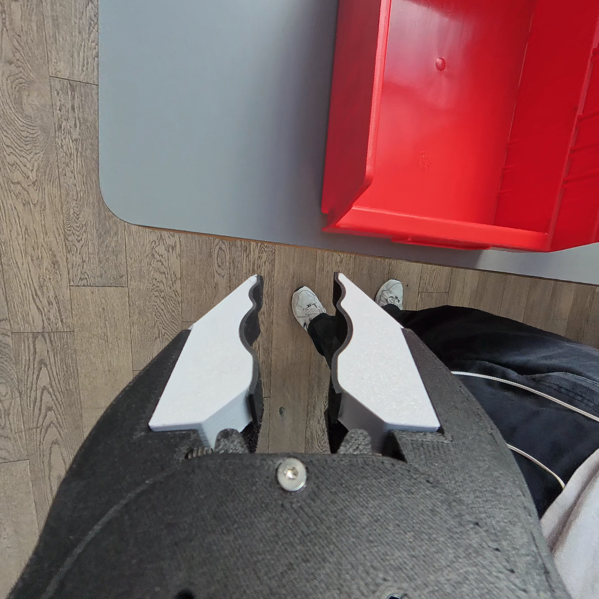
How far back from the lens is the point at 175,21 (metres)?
Approximately 0.169 metres.

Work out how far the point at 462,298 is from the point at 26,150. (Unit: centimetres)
It's about 170.2 centimetres.

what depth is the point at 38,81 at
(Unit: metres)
0.711 metres from the camera.

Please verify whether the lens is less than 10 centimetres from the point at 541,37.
No

